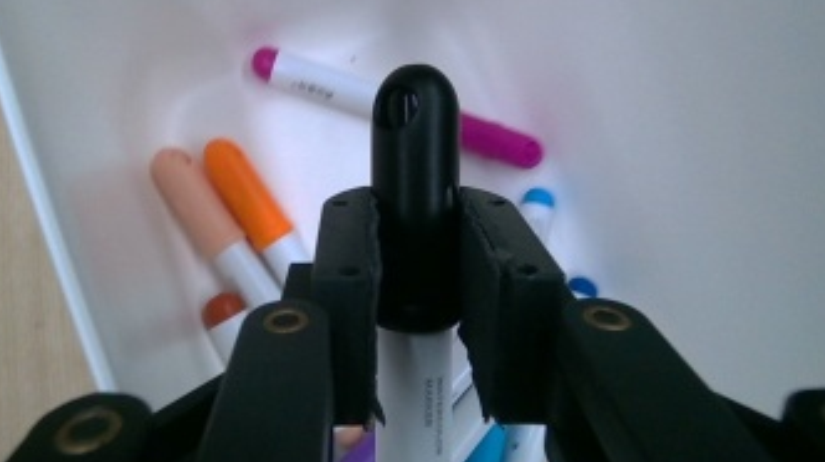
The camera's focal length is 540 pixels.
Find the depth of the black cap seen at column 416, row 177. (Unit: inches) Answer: Approx. 3.9in
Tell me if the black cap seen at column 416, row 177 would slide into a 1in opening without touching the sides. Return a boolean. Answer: True
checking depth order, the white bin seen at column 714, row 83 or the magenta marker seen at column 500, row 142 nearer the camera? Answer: The white bin
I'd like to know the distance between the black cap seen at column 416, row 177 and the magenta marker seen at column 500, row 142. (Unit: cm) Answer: Approx. 15.5cm
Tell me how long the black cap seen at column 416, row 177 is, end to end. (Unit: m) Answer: Approx. 0.050m
